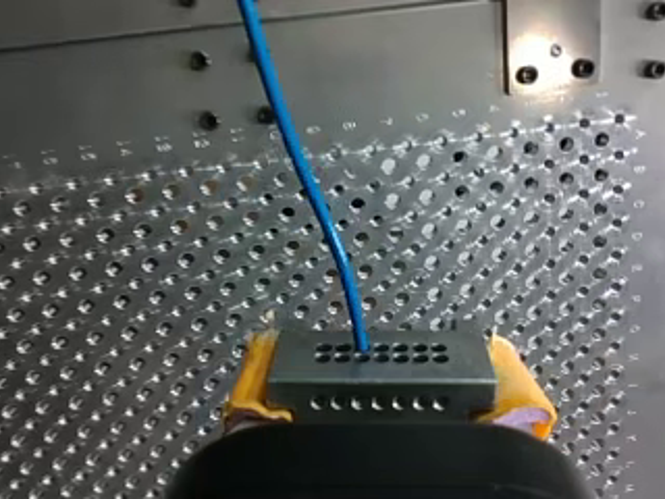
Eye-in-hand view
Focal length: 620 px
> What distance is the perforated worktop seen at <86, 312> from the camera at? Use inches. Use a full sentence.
Relative to the camera, the perforated worktop seen at <86, 312> sits at a depth of 14.6 in.
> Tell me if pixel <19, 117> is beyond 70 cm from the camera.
No.
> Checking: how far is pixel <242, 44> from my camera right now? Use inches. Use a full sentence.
The camera sees pixel <242, 44> at a depth of 13.0 in.
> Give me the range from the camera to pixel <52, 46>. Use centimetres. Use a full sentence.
The camera is separated from pixel <52, 46> by 33.0 cm.
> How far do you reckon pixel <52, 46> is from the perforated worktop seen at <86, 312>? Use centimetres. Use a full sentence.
The estimated distance from the perforated worktop seen at <86, 312> to pixel <52, 46> is 14.4 cm.
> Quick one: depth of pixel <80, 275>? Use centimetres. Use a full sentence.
From the viewpoint of this photo, pixel <80, 275> is 36.6 cm away.
